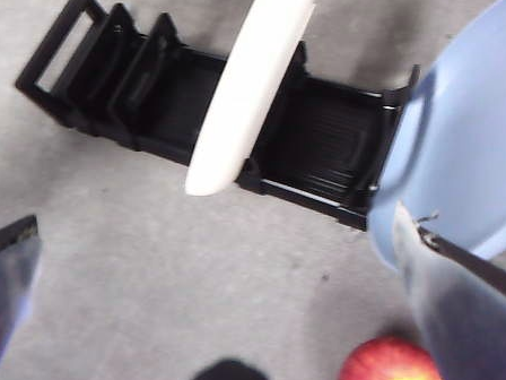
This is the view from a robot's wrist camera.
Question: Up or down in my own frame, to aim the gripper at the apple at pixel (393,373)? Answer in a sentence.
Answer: It's down.

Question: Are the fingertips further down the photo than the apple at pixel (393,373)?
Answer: No.

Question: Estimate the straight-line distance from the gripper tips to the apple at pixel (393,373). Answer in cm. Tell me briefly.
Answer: Looks like 22.9 centimetres.

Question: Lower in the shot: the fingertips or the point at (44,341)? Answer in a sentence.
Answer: In the shot, the point at (44,341) appears lower than the fingertips.

